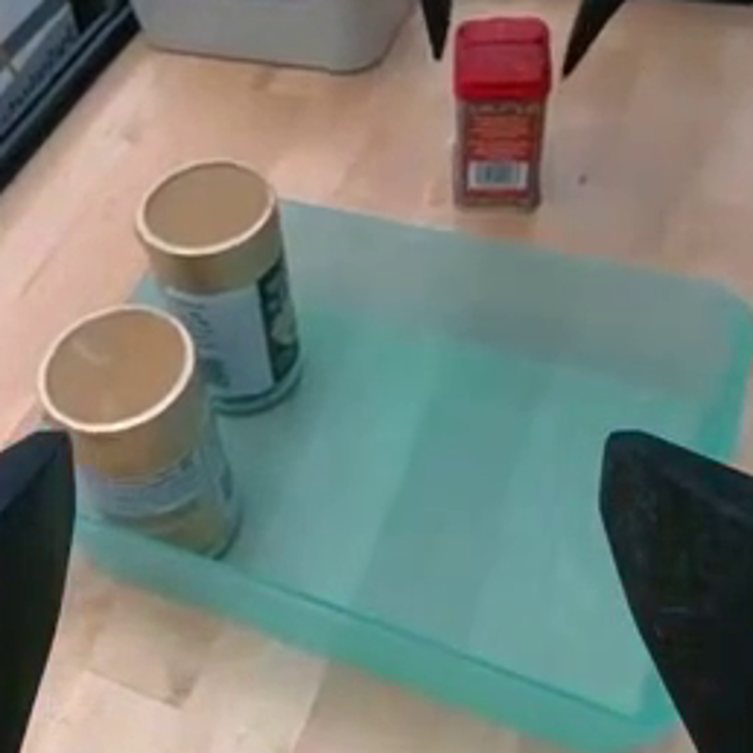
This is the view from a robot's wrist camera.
Tell me how long the red box is, end to end. Answer in centimetres. A rough figure will do. Leave out the unit. 10
Does the red box surpass 2 centimeters in width? Write 1 for yes and 0 for no. 1
